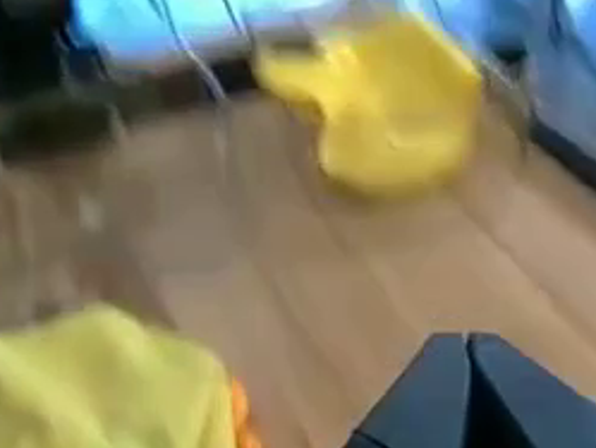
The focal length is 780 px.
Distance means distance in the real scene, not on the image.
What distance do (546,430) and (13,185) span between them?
67.9 centimetres

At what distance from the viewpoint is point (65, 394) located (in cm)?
42.4

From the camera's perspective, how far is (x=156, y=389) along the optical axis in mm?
415

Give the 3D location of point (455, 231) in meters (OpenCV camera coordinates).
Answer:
(0.118, 0.005, 0.566)

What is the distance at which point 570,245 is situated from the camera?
0.535 m

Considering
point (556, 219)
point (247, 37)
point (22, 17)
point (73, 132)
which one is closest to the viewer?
point (556, 219)

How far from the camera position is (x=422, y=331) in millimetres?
489

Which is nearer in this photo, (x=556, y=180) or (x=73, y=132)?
(x=556, y=180)

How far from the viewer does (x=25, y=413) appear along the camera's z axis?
400 millimetres

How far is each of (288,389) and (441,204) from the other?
0.206 metres

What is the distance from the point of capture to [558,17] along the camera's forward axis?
9.663 ft

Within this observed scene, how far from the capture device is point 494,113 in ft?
2.281

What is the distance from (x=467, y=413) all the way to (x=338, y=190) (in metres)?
0.550

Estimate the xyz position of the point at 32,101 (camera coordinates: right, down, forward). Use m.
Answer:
(-0.229, -0.106, 0.715)

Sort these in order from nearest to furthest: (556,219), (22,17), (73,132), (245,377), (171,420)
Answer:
(171,420), (245,377), (556,219), (22,17), (73,132)

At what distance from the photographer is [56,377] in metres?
0.450

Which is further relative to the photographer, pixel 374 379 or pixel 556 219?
pixel 556 219

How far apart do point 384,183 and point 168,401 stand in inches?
10.61

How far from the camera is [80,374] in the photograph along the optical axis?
0.449m

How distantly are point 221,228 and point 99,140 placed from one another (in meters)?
0.201

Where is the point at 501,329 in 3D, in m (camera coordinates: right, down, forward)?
(0.129, 0.066, 0.478)

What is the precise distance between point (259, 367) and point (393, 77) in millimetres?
280

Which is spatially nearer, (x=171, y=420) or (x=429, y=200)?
(x=171, y=420)
